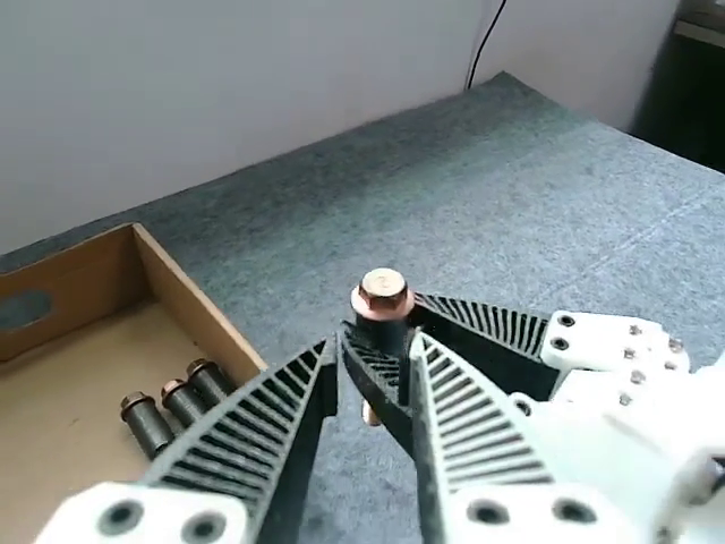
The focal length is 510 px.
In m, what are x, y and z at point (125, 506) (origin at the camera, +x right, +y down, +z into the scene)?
(-0.032, 0.034, 0.073)

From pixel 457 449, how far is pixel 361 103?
541 millimetres

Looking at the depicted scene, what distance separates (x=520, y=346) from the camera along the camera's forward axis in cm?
15.9

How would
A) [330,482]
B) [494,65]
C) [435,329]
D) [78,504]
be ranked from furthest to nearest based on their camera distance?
[494,65] → [330,482] → [435,329] → [78,504]

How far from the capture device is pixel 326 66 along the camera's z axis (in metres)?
0.52

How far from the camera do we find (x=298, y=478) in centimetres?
9.6

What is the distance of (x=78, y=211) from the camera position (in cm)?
44.3

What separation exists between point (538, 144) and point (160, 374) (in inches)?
18.07

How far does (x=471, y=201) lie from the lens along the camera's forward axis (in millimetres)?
486

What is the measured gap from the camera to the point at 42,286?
321mm

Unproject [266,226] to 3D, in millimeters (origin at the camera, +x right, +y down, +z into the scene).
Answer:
(-73, -33, 428)

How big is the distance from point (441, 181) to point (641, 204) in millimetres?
196

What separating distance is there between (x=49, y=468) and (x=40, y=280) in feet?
0.38

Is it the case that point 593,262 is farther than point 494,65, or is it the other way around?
point 494,65

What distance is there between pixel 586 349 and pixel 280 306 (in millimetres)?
250

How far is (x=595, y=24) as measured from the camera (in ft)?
2.47

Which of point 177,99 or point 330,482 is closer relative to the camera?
point 330,482

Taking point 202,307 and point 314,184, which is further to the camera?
point 314,184

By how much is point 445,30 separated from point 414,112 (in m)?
0.10

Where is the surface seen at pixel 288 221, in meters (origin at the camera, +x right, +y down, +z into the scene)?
(-0.056, -0.037, 0.435)

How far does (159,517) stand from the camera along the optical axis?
0.07m

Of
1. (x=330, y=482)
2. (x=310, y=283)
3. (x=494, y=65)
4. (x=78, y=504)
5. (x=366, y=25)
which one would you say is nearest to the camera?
(x=78, y=504)

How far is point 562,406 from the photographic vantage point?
0.13 meters
